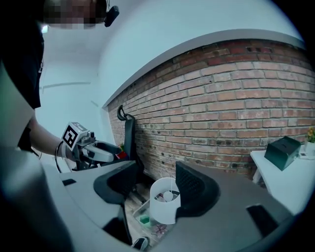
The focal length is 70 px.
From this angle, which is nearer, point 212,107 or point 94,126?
point 212,107

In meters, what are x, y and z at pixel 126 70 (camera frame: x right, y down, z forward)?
(-0.316, -0.585, 0.657)

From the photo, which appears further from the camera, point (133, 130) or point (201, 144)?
point (133, 130)

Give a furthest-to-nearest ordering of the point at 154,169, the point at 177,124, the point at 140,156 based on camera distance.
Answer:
the point at 140,156 → the point at 154,169 → the point at 177,124

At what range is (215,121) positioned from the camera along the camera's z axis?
16.07 inches

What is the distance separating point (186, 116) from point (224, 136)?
0.979 feet

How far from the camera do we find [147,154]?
94.1cm

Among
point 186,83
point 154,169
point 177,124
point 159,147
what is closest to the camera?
point 186,83

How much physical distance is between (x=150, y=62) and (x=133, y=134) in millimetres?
639

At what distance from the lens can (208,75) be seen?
0.372 m

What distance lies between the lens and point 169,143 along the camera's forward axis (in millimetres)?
680

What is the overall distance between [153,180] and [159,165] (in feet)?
1.307

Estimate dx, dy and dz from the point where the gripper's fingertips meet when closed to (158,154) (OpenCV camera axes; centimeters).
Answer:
(3.1, 27.2, 69.5)

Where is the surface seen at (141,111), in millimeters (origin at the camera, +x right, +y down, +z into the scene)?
(-167, -152, 840)

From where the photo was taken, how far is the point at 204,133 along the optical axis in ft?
1.542

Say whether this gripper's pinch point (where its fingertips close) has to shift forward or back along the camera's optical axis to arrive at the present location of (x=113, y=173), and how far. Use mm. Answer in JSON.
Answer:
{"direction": "back", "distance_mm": 56}

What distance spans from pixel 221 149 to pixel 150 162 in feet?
2.709

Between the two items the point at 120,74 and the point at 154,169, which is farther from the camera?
the point at 154,169

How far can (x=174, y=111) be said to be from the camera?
584 millimetres

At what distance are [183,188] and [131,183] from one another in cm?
6.3

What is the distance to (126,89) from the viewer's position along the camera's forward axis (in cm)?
97.5

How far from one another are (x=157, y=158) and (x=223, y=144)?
0.676 meters

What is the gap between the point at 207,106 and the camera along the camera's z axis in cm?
42.3

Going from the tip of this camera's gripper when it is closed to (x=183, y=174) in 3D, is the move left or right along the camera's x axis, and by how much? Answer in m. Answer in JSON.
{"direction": "right", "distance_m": 0.037}

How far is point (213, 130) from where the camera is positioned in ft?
1.395

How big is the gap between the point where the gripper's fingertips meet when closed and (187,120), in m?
0.496

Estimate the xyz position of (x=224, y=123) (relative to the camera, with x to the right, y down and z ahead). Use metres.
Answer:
(0.426, -0.012, 0.376)
